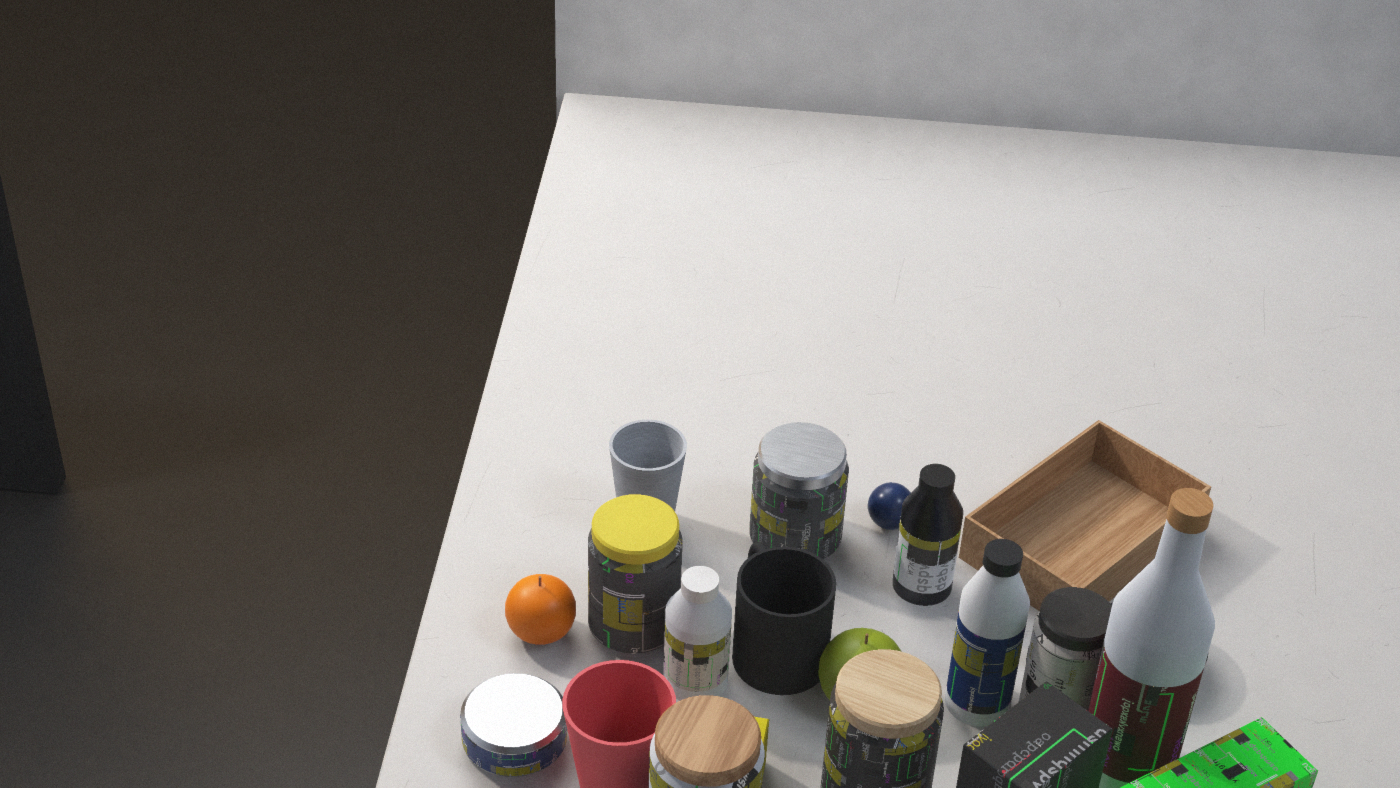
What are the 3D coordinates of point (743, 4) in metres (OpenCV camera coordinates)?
(0.049, -0.440, 2.333)

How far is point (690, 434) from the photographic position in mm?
1960

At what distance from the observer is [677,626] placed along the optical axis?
5.415 ft

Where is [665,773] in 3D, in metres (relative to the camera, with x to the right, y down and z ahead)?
(-0.025, 0.274, 1.490)

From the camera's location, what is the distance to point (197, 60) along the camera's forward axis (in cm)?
379.5

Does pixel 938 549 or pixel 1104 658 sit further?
pixel 938 549

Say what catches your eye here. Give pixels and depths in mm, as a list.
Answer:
- bottle (928,538): 1744 mm

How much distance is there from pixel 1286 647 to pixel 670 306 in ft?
2.313

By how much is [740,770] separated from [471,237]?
79.80 inches

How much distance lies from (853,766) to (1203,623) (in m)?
0.277

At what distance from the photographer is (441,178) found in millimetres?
3523

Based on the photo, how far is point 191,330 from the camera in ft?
10.428

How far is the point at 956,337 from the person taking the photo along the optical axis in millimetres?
2090

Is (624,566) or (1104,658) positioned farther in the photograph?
(624,566)

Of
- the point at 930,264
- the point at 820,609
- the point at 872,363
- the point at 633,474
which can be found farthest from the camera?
the point at 930,264

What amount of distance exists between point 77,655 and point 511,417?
38.32 inches

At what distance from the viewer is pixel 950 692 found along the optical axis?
1690 millimetres

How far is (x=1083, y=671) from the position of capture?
1.600 meters
